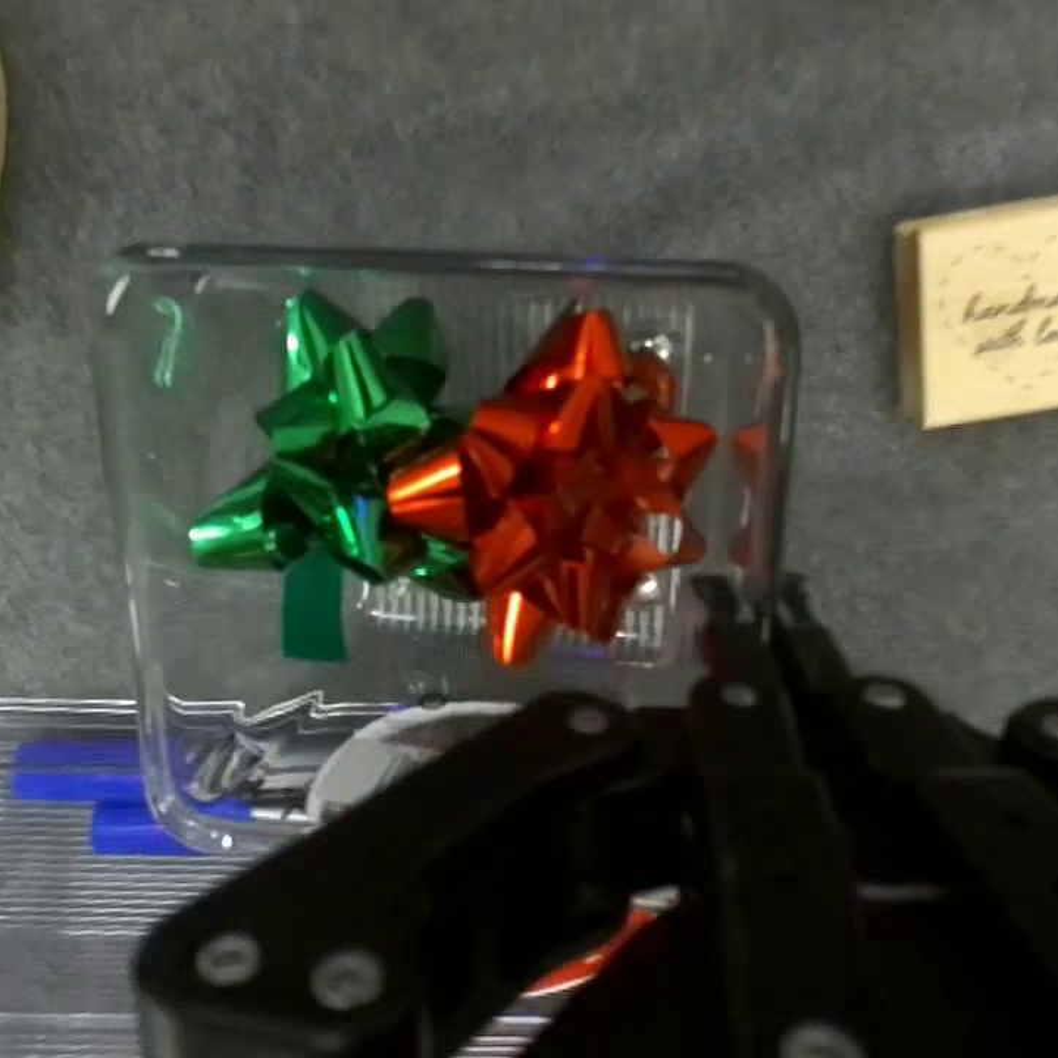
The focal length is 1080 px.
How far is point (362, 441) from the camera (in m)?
0.206
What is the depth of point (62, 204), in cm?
27.5
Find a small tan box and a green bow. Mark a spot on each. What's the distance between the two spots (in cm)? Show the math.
Small tan box: pixel (1019, 315), depth ~ 26.9 cm
Green bow: pixel (357, 397), depth ~ 20.7 cm
Gap across the image ~ 15.6 cm
Depth gap = 26.9 - 20.7 = 6.2 cm
Total distance = sqrt(gap across the image**2 + depth gap**2) = sqrt(15.6**2 + 6.2**2) = 16.8 cm
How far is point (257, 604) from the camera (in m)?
0.313
